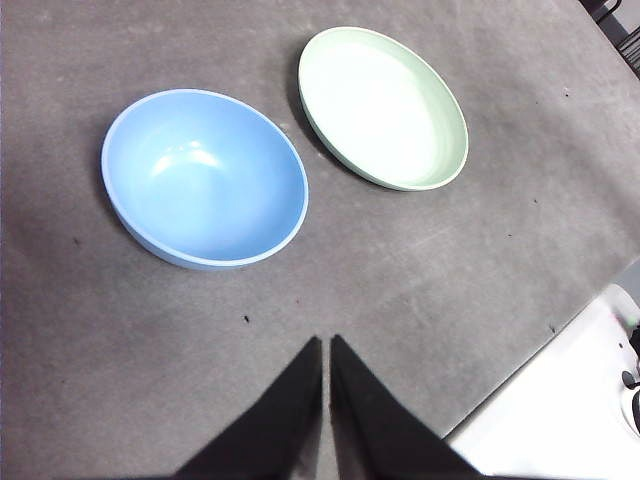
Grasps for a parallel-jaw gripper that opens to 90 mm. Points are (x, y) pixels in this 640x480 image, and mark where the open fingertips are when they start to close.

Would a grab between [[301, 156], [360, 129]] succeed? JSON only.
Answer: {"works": true}

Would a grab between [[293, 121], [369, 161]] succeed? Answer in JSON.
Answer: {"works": false, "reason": "off_balance"}

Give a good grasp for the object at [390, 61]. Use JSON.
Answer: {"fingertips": [[318, 165], [353, 128]]}

